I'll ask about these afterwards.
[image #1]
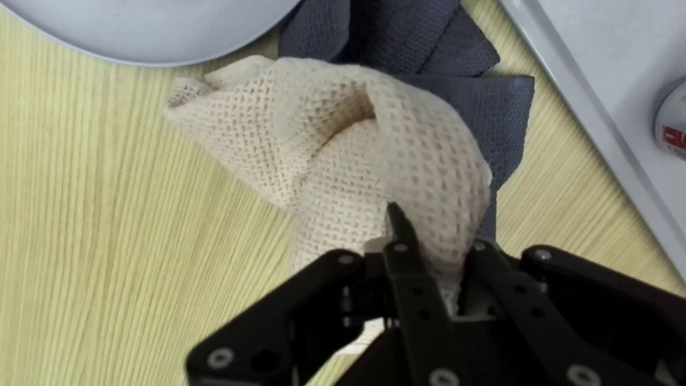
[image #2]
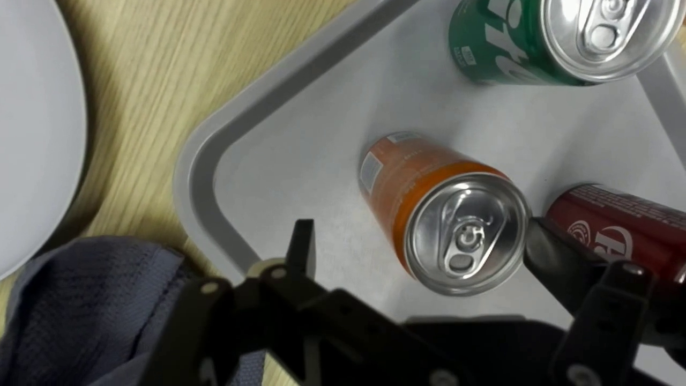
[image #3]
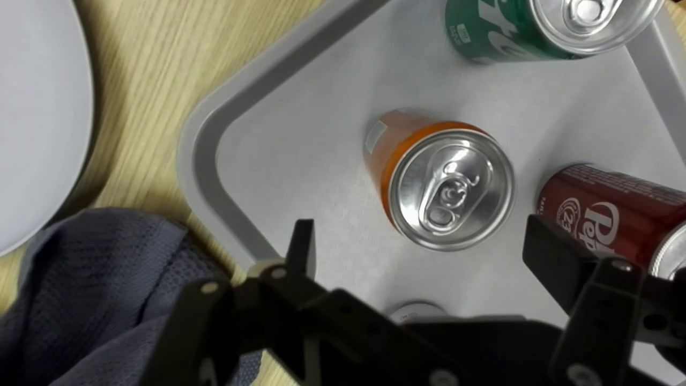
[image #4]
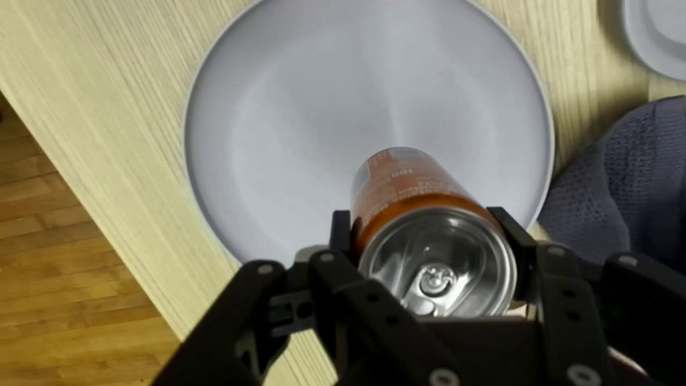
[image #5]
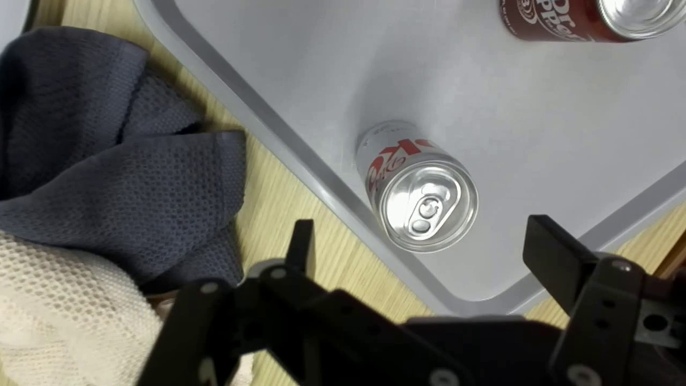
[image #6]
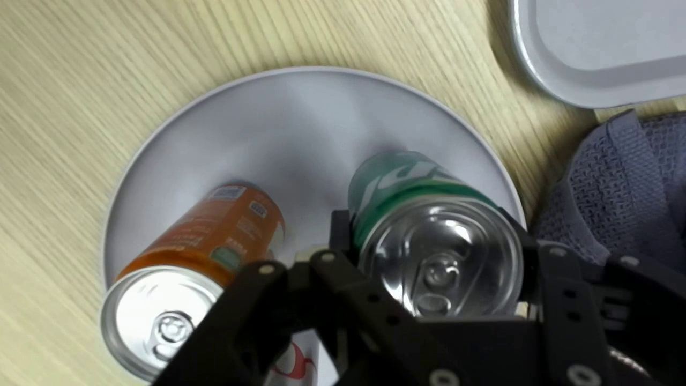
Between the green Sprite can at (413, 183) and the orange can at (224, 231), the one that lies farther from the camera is the orange can.
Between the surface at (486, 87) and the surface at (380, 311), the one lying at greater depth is the surface at (486, 87).
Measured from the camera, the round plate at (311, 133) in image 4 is 11.3 inches away.
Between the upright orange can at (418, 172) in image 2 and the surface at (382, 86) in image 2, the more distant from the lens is the surface at (382, 86) in image 2.
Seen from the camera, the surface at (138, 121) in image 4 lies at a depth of 11.7 inches.
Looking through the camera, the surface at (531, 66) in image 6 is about 8.6 inches away.
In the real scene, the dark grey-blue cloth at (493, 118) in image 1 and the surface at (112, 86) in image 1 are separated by 10.1 inches, point to point.
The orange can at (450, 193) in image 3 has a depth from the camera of 6.4 inches.
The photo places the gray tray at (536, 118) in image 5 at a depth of 12.0 inches.
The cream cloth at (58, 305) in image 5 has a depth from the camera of 9.8 inches.
